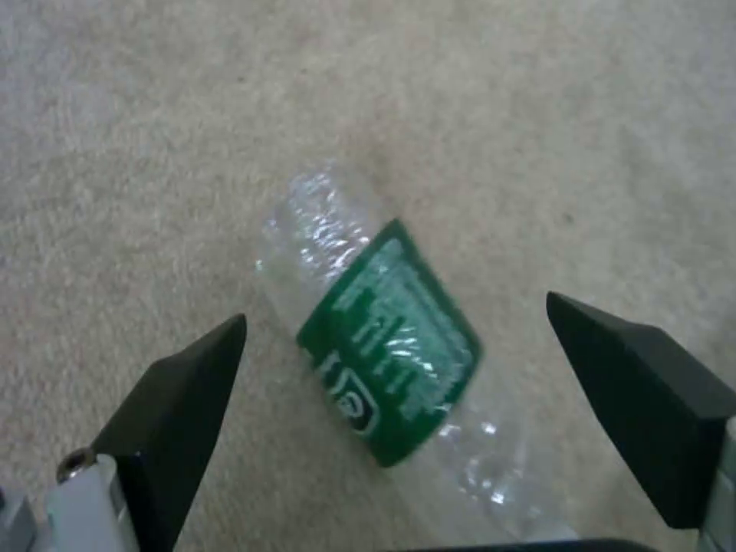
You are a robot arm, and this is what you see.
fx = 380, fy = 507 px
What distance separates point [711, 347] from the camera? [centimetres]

26.7 centimetres

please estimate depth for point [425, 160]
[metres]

0.246 metres

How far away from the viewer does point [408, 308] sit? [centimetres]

15.1 centimetres

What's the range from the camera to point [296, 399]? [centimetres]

18.2 centimetres

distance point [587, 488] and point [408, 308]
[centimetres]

14.5 centimetres

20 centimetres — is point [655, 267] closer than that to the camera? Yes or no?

no

